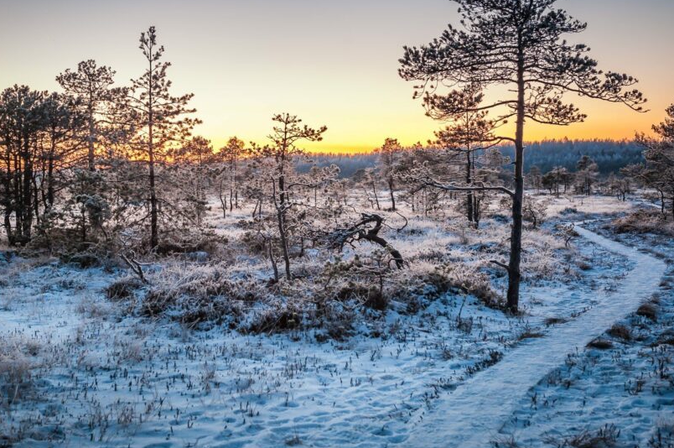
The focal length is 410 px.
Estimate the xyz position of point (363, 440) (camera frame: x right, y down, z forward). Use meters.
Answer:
(0.38, 3.09, 5.93)

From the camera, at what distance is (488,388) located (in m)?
7.37

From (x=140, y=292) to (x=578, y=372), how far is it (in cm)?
1261

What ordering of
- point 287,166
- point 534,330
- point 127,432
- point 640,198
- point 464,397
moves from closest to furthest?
point 127,432 < point 464,397 < point 534,330 < point 287,166 < point 640,198

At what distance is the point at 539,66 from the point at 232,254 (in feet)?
57.1

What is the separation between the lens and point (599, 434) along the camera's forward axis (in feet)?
18.3

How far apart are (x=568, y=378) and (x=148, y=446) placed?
7119 millimetres

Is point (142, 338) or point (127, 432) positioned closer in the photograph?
point (127, 432)

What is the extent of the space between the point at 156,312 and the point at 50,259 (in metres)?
11.1

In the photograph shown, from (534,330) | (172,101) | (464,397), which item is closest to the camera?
(464,397)

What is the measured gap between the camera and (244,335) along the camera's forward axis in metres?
10.7

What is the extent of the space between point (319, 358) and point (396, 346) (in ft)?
6.52

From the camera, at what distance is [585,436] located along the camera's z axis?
18.2ft

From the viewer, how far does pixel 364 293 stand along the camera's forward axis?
42.0 ft

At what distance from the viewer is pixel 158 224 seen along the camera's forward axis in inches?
988

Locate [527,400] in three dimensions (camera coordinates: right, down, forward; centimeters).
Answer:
(319, 294, 688)

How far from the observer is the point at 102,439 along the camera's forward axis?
568cm

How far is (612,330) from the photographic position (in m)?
10.0

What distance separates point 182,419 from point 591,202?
70.4 meters

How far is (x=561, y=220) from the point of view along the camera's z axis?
140ft

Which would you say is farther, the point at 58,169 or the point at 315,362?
the point at 58,169

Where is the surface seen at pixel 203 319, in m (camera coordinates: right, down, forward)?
(-3.69, 2.63, 11.48)

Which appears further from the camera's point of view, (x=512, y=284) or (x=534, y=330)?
(x=512, y=284)
